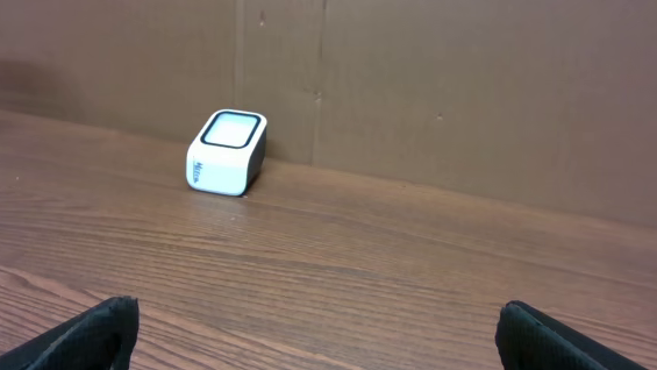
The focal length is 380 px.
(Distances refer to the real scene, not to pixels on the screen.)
Going straight from point (x=341, y=133) to point (x=401, y=189) covers 13.3 cm.
Point (x=20, y=82) has a depth from the camera of 73.8 cm.
The estimated distance from point (x=106, y=191) to point (x=20, y=82) is 45.5 cm.
The depth of point (x=401, y=189) is 60.4 cm.
In camera coordinates, point (x=361, y=52) has a depth of 56.2 cm.
Taking depth into account, point (x=514, y=141) and point (x=361, y=52) are 26.3 cm apart.
The distance between the camera and point (x=514, y=141) comes out to 56.3 cm.
